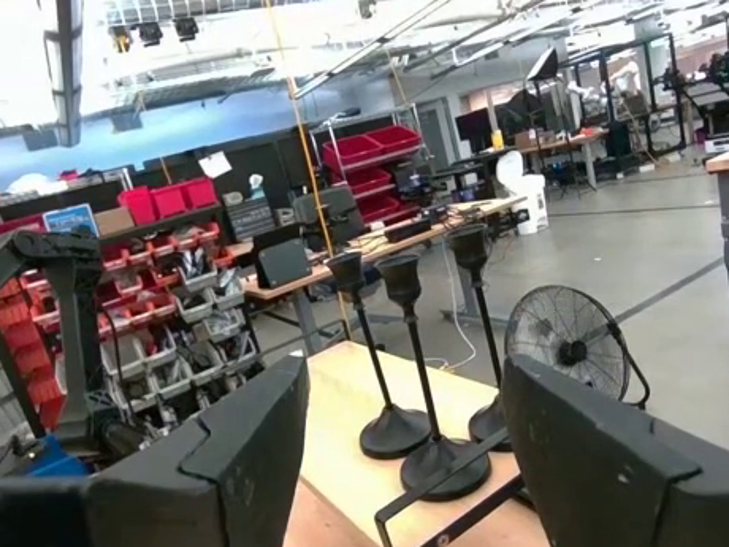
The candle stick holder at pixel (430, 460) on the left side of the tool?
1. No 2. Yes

1

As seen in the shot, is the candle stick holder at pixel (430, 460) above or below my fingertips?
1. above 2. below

2

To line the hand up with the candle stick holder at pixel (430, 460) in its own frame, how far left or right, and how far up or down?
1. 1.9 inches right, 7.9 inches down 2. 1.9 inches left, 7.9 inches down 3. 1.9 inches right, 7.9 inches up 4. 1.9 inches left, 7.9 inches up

1

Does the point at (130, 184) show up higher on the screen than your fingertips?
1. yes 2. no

1

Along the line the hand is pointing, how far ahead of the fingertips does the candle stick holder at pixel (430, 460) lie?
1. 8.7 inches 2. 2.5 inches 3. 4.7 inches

1

